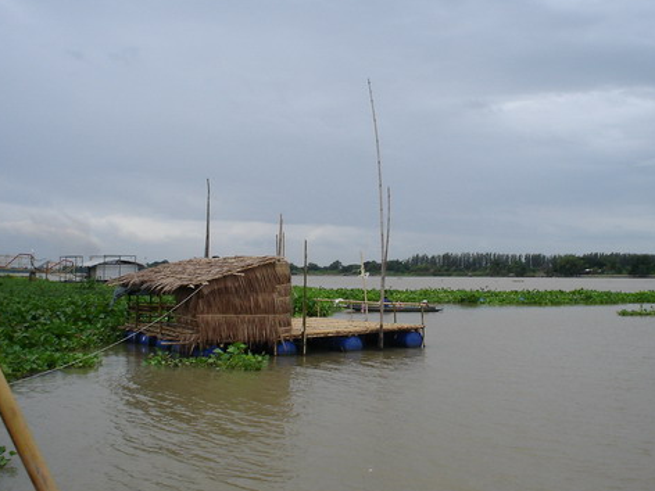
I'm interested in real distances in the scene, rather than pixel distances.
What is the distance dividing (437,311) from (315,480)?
30.0 m

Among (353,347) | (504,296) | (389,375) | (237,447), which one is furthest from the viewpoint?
(504,296)

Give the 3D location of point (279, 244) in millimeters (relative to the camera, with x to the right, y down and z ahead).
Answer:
(-1387, -14, 19639)

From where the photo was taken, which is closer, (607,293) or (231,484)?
(231,484)

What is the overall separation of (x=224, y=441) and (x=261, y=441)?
525 mm

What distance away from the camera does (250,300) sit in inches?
651

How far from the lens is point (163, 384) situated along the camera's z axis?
539 inches

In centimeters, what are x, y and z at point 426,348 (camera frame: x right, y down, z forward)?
(306, 319, 2066)

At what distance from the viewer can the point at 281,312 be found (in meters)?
17.1

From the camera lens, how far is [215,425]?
1050 cm

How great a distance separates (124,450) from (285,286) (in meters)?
8.14

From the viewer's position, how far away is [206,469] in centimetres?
834

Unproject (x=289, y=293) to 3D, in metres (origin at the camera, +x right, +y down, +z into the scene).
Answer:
(-0.97, 1.23, 17.31)

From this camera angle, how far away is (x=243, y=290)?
53.7ft

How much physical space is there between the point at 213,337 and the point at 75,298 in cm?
1140

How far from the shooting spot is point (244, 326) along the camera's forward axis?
16.5 meters

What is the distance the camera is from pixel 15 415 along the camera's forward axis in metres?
3.73

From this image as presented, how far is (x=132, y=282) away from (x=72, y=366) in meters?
3.88

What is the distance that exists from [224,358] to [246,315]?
1.31m

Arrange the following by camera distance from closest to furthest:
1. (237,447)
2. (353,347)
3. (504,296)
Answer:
(237,447) → (353,347) → (504,296)

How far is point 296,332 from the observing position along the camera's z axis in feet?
57.8

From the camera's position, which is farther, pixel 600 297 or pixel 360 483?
pixel 600 297

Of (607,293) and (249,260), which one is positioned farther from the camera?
(607,293)
